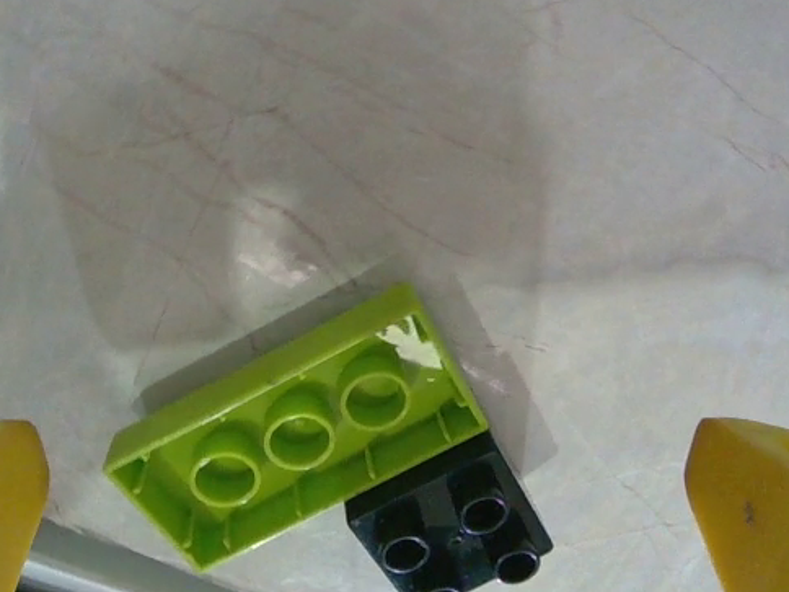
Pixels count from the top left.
Prompt: If a robot wrongly reported which side of the black cube at (450, 537) the upturned lime brick at (295, 439) is on, what did it report, right or left?
Response: right

Prompt: After a horizontal flip of the picture, would the upturned lime brick at (295, 439) sit further to the left or right than the black cube at (450, 537)?
Response: right

